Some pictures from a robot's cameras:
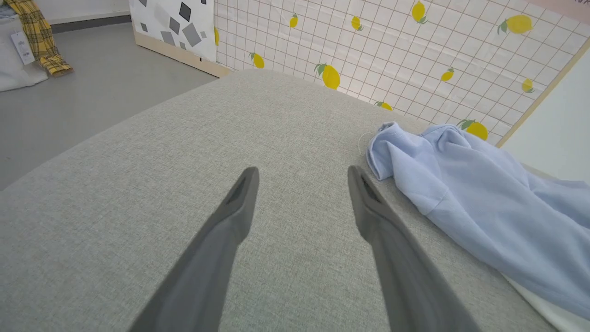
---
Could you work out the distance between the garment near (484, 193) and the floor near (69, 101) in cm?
It comes to 122.5cm.
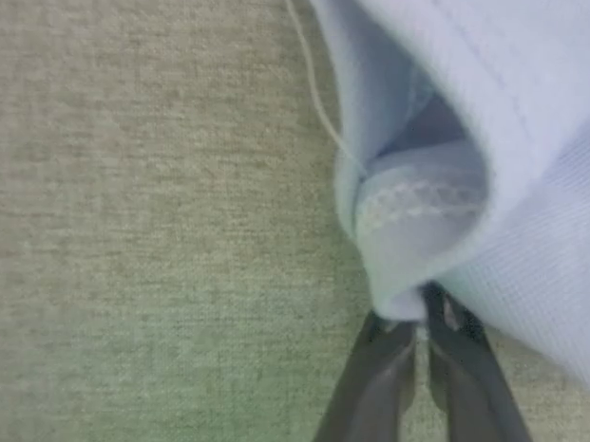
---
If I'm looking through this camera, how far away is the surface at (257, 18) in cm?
Close to 9.1cm.
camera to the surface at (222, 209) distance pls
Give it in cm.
I'd say 9.5cm.
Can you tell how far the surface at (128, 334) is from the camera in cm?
Estimated at 10.0cm.
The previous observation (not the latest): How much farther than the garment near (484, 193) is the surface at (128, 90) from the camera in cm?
70.3cm farther.
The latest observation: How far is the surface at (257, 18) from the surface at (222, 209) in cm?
Roughly 3.6cm in a straight line.
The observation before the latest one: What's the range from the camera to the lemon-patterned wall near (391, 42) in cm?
The camera is 76.9cm from the lemon-patterned wall near (391, 42).
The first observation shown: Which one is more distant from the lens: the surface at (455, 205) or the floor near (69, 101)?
The floor near (69, 101) is further away.
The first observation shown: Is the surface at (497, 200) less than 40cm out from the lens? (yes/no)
yes
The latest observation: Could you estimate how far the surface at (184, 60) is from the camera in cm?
It's about 9.3cm away.
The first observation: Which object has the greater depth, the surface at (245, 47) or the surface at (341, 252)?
The surface at (245, 47) is the more distant one.
